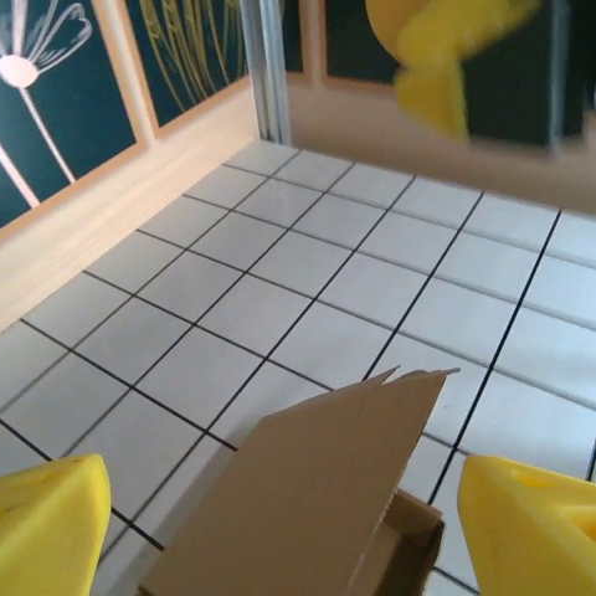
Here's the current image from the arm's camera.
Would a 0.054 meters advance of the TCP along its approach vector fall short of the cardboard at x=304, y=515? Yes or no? Yes.
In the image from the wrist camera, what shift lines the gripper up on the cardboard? Right 0.012 meters and down 0.130 meters.
